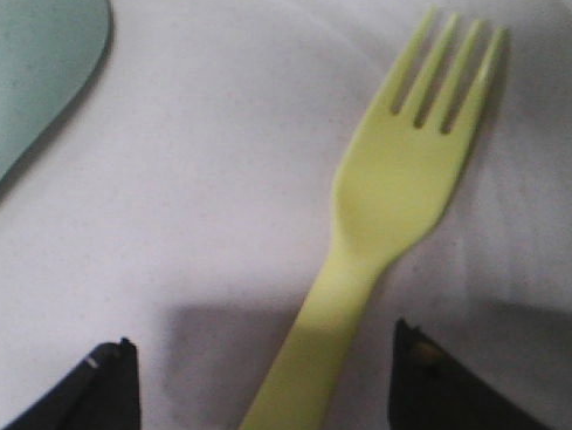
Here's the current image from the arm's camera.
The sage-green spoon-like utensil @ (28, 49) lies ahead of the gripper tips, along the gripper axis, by 5 cm.
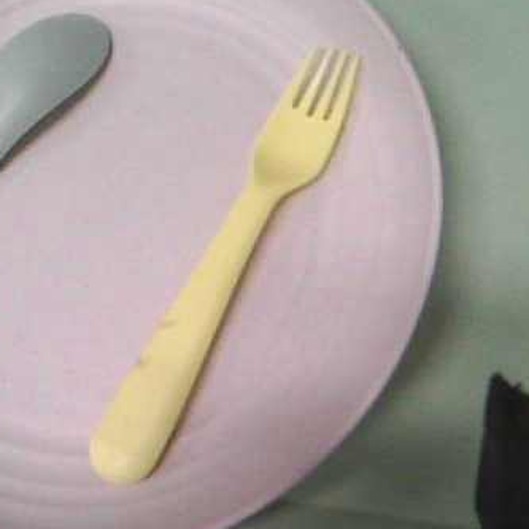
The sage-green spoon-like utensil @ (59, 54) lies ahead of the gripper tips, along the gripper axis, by 20 cm.
